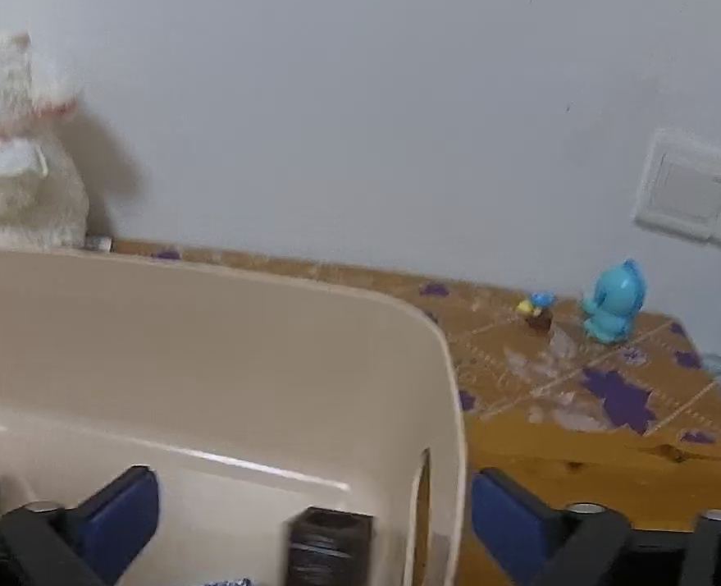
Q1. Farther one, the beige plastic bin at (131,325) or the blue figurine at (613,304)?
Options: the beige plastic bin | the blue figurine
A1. the blue figurine

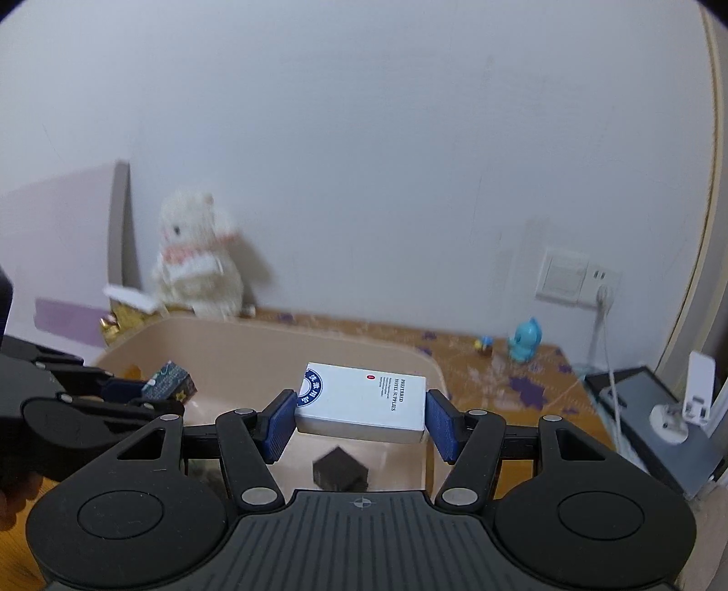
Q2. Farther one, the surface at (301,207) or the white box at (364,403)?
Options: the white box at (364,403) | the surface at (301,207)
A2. the surface at (301,207)

